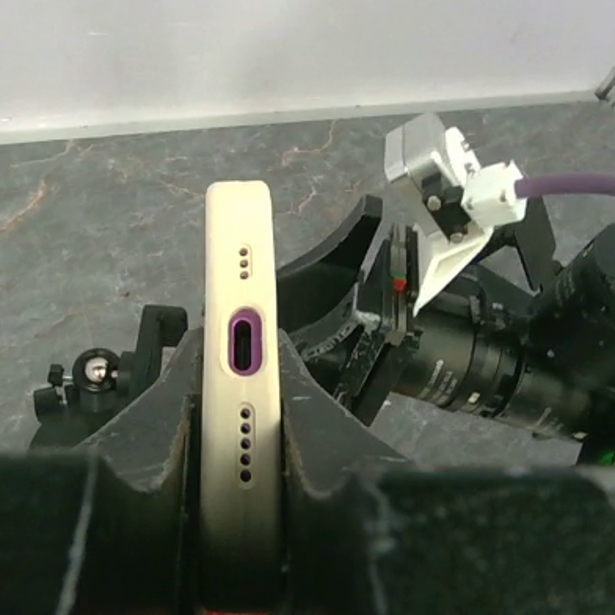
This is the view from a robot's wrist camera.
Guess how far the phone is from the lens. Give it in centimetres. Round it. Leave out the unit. 9
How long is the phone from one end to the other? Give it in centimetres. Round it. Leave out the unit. 7
